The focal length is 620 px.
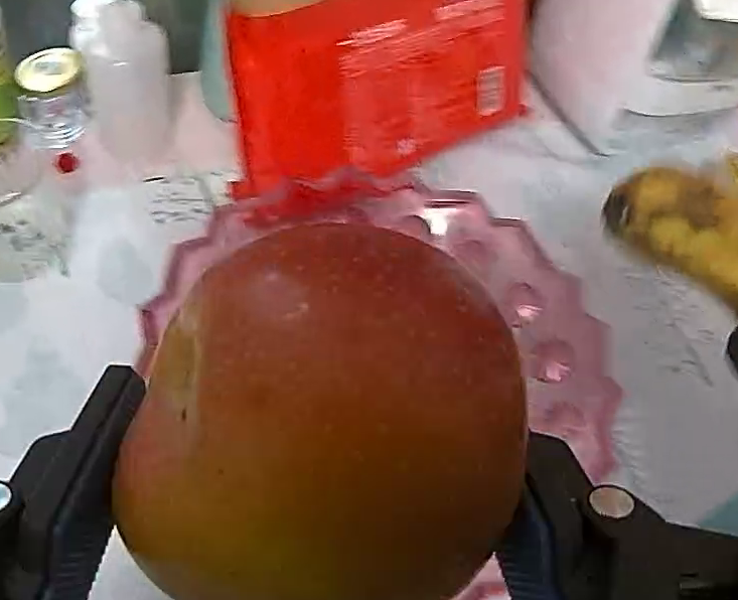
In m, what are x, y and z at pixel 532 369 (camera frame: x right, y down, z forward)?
(0.105, 0.046, 0.389)

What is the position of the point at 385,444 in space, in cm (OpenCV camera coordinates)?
(0.2, 1.7, 7.2)

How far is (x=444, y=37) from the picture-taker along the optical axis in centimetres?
42.8

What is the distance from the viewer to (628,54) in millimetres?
468

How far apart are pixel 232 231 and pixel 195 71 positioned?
26.6 centimetres

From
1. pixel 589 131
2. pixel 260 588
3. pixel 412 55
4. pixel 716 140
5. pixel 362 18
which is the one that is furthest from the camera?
pixel 716 140

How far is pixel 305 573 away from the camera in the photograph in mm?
71

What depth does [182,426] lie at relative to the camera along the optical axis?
7.4 cm

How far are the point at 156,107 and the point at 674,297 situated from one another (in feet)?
1.497

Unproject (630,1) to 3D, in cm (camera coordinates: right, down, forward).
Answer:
(22.7, -23.8, 44.1)

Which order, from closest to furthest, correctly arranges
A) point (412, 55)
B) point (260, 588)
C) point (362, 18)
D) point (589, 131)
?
point (260, 588) → point (362, 18) → point (412, 55) → point (589, 131)

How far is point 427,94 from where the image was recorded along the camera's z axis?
447mm

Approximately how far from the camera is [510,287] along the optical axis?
0.408 meters

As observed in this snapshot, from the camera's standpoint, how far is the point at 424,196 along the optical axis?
409 millimetres

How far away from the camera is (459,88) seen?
46.7 centimetres

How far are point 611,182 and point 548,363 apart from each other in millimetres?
257

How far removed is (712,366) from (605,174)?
211mm

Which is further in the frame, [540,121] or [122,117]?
[540,121]

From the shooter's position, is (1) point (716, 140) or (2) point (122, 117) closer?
(2) point (122, 117)

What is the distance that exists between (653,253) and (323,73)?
287 millimetres

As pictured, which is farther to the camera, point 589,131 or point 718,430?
point 589,131

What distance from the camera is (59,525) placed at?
72 millimetres
